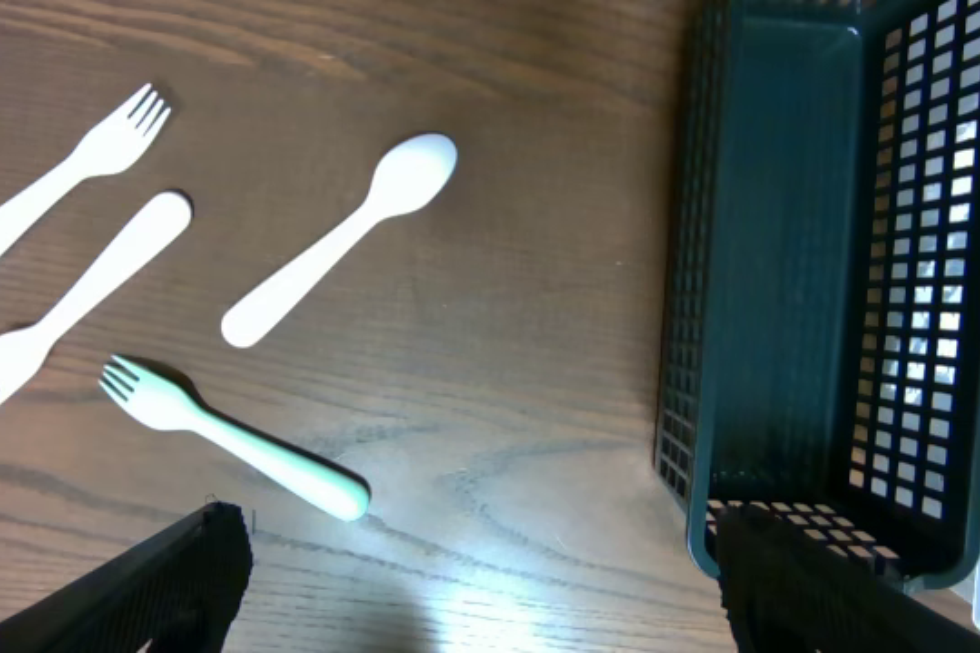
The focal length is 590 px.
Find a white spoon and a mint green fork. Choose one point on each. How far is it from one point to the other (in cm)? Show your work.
White spoon: pixel (416, 169), depth ≈ 31.3 cm
Mint green fork: pixel (153, 399), depth ≈ 30.9 cm
Gap across the image ≈ 18.5 cm
Depth gap = 31.3 - 30.9 = 0.4 cm
Distance = √(gap across the image² + depth gap²) = √(18.5² + 0.4²) = 18.5 cm
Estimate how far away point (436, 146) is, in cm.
31.5
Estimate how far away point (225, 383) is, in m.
0.319
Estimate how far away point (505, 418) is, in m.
0.327
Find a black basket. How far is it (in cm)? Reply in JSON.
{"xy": [855, 107], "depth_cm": 32.5}
